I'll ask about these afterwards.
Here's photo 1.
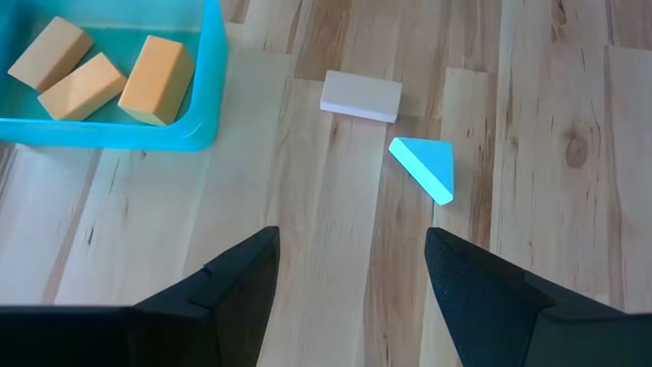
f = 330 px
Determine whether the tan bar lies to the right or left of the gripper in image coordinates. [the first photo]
left
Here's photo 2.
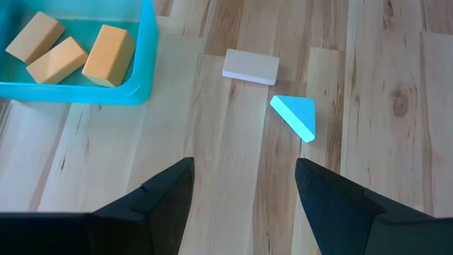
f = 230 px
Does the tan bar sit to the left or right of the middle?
left
